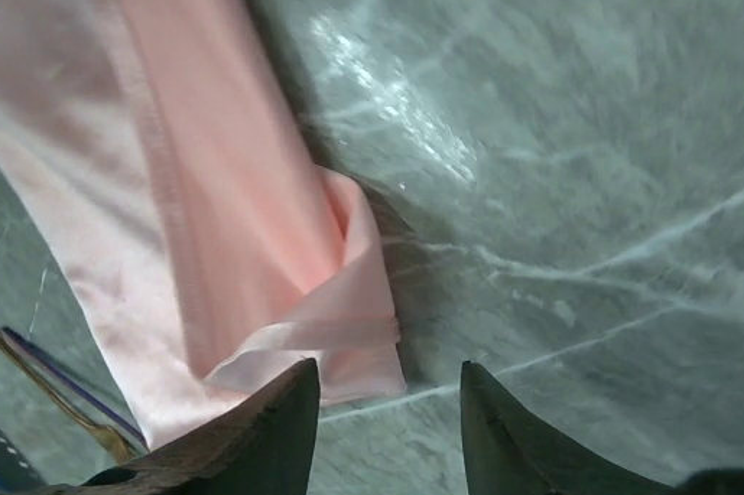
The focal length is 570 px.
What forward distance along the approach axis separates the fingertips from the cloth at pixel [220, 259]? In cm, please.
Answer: 7.1 cm
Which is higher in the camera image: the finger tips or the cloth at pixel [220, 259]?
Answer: the cloth at pixel [220, 259]
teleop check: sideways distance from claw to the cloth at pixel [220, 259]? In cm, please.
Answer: 6.7 cm to the left
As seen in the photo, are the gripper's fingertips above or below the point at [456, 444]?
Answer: above
